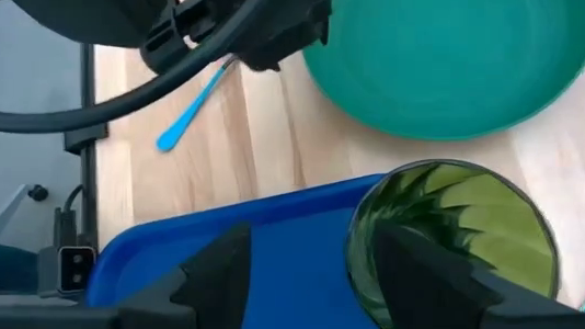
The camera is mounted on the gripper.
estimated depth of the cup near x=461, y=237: 190 mm
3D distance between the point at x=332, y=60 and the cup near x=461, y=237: 225 mm
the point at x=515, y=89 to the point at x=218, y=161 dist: 285 mm
